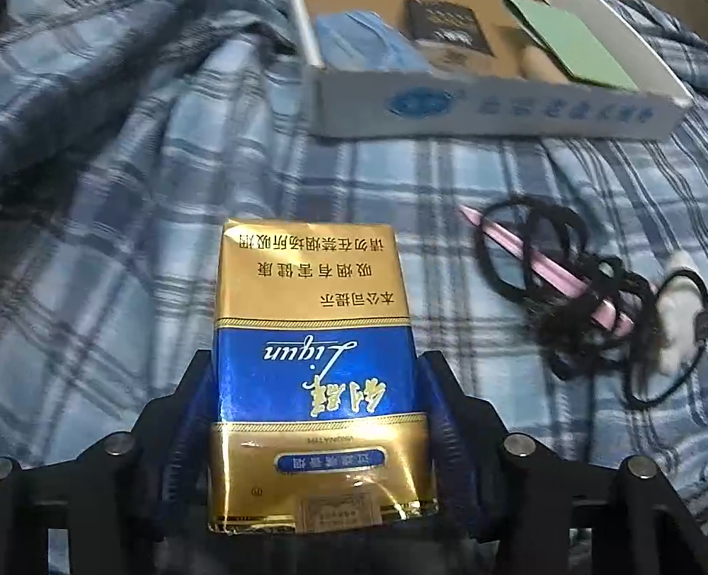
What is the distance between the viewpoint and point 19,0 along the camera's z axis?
0.403 feet

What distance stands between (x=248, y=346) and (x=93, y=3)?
7.75 inches

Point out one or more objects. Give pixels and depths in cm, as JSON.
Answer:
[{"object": "gold-and-blue cigarette pack", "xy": [311, 357], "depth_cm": 10.8}, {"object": "plaid shirt", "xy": [37, 208], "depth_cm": 15.1}, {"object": "cardboard box", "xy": [490, 116], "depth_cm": 19.0}]

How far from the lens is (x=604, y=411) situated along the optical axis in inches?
5.35

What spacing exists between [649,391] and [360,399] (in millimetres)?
127

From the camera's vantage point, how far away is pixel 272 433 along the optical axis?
3.83 inches

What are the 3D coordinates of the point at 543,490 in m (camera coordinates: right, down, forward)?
(0.034, 0.037, 0.067)

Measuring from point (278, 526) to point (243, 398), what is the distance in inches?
1.26

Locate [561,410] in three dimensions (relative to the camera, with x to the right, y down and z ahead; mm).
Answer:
(75, 45, 140)

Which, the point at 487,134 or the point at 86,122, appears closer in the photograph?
the point at 86,122

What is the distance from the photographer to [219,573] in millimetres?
104

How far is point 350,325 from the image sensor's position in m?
0.115

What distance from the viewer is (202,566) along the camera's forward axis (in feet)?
0.344

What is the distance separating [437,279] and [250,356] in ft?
0.277

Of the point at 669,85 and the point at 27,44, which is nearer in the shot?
the point at 27,44

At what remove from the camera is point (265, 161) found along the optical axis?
0.170m

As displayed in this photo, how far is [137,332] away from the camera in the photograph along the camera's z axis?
0.129 metres

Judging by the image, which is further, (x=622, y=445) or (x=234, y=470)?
(x=622, y=445)
